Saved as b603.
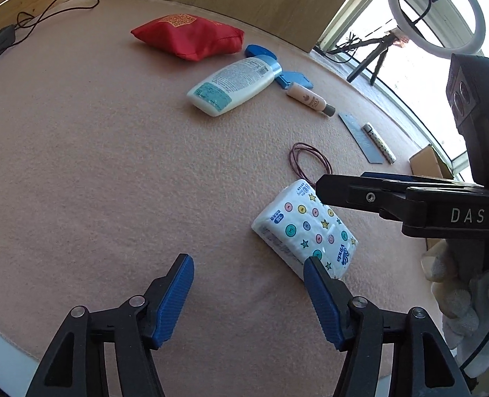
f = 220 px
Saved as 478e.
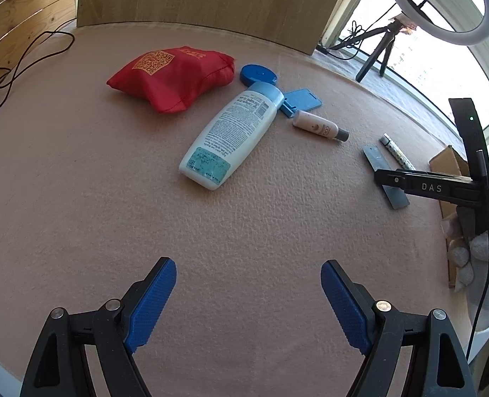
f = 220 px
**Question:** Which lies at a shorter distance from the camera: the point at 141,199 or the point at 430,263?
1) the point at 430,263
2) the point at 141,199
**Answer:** 2) the point at 141,199

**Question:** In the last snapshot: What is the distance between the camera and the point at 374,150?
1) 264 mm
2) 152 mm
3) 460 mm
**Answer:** 1) 264 mm

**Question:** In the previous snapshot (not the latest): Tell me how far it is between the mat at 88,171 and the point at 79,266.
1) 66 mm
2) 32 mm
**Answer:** 1) 66 mm

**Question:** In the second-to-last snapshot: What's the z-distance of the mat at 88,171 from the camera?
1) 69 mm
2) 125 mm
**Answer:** 2) 125 mm

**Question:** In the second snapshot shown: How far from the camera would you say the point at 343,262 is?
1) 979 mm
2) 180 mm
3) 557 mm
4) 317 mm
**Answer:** 2) 180 mm

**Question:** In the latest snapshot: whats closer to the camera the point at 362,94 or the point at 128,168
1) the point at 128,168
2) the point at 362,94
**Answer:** 1) the point at 128,168

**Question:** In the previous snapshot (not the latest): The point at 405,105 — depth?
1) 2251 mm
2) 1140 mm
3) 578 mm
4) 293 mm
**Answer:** 3) 578 mm

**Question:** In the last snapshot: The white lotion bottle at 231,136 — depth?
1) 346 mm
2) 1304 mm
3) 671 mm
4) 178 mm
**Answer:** 4) 178 mm

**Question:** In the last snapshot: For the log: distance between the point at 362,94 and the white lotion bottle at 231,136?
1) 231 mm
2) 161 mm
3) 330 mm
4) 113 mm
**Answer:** 3) 330 mm

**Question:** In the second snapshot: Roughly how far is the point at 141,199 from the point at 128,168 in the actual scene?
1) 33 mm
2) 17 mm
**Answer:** 1) 33 mm

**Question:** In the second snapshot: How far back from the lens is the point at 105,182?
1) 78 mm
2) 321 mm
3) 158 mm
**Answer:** 3) 158 mm

